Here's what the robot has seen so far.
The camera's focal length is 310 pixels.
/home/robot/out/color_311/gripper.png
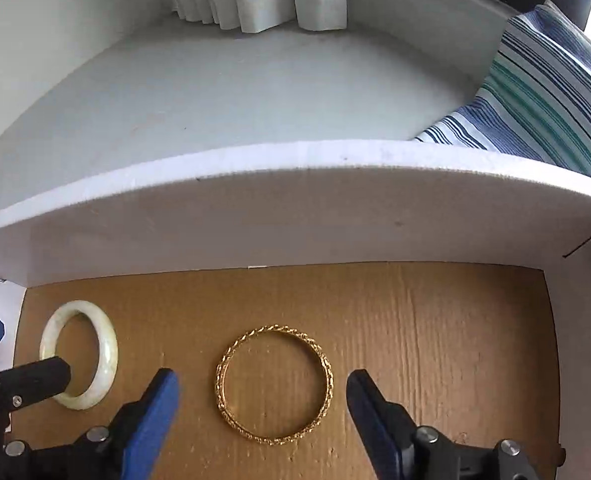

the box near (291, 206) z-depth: 0.12 metres
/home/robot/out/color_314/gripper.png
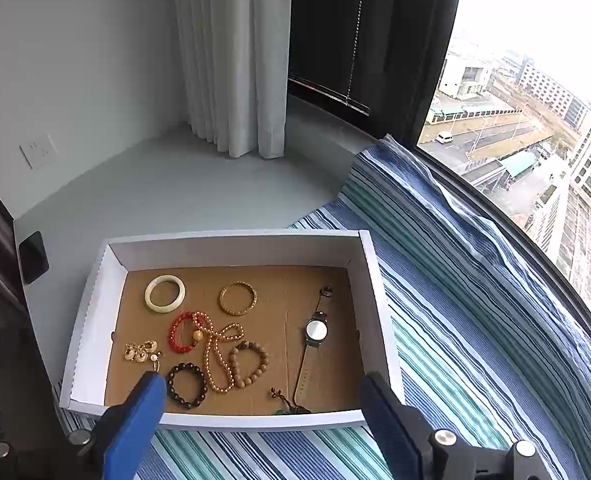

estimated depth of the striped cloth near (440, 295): 0.56 metres
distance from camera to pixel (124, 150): 0.79 metres
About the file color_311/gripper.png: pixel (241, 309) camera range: 0.17 metres
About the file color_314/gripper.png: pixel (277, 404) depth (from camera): 0.40 metres
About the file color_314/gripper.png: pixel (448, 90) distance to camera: 0.55 metres
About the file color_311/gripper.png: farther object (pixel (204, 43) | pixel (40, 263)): pixel (204, 43)
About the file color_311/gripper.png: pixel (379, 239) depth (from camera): 0.15 metres
